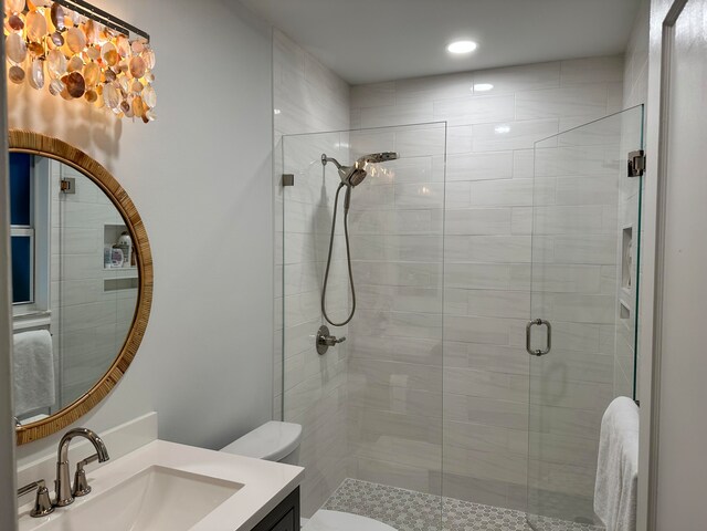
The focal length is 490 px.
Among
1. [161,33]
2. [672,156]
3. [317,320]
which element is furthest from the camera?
[317,320]

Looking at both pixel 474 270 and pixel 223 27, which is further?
pixel 474 270

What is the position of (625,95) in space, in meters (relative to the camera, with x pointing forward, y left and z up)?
(2.55, -1.42, 0.88)

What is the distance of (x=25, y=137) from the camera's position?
1220 millimetres

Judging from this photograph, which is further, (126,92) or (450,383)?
(450,383)

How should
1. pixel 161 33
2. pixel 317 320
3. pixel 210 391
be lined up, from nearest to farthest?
pixel 161 33, pixel 210 391, pixel 317 320

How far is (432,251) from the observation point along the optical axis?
2.22 meters

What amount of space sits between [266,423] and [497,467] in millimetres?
1464

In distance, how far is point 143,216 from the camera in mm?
1621

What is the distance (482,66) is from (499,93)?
18 centimetres

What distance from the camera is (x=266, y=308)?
7.74ft

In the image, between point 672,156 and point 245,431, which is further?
point 245,431

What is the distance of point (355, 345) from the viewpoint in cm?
236

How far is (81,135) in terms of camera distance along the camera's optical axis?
4.55ft

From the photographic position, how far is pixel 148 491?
147 centimetres

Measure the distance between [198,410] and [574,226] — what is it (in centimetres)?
179

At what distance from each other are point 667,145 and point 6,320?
3.13 feet

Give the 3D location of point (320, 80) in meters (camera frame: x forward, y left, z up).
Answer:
(2.82, 0.19, 1.07)

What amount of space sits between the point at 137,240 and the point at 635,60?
7.48ft

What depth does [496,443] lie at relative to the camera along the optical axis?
114 inches

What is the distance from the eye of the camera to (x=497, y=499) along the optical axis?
2.90 meters

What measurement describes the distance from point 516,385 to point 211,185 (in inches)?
80.5

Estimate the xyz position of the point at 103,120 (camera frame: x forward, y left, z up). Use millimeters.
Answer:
(1460, 746, 433)
